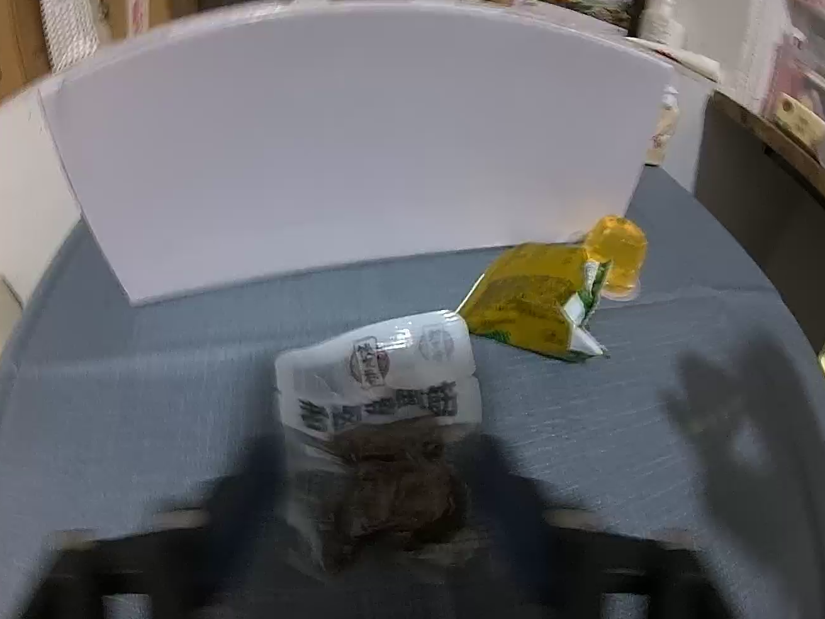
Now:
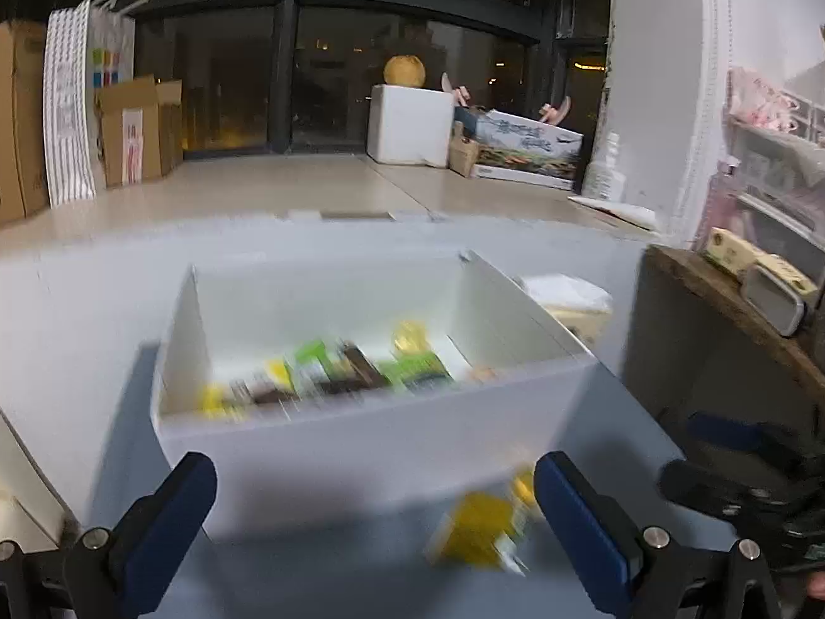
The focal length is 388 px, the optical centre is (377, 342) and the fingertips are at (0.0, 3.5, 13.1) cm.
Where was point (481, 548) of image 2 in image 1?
[539, 306]
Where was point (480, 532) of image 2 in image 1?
[531, 283]
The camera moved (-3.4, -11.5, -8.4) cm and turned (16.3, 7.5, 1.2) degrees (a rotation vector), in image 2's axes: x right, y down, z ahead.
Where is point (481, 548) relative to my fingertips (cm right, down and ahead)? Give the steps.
Match in image 1: (539, 306)
Lens distortion: too large to triangulate
Depth ≈ 23.1 cm
Right of the camera ≈ 7.1 cm
Down from the camera ≈ 14.0 cm
Offset = (right, down, depth) − fingertips = (7.1, 14.0, 23.1) − (0.0, 3.5, 13.1) = (7.1, 10.5, 10.0) cm
If I closed now, would that point be between the fingertips? no
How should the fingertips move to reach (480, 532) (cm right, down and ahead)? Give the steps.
Match in image 1: (531, 283)
Lens distortion: too large to triangulate
Depth ≈ 23.8 cm
Right of the camera ≈ 7.1 cm
Down from the camera ≈ 13.1 cm
Offset = (right, down, depth) − fingertips = (7.1, 13.1, 23.8) − (0.0, 3.5, 13.1) = (7.1, 9.6, 10.7) cm
If I closed now, would that point be between the fingertips? no
